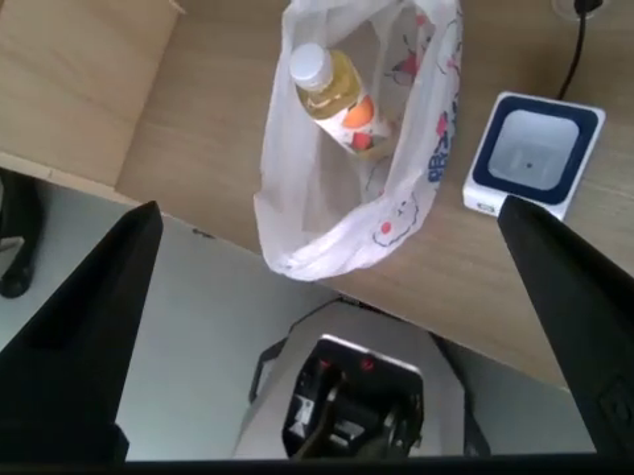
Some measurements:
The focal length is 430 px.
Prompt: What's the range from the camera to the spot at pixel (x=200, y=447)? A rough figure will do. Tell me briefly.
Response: Somewhere near 1.3 m.

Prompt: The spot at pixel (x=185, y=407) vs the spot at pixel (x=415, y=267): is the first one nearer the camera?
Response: nope

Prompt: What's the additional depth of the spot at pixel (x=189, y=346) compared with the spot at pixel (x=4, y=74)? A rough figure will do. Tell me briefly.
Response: It's 0.9 m deeper.

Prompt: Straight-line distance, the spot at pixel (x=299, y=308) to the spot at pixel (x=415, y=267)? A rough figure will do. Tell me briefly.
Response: Approximately 0.9 m.

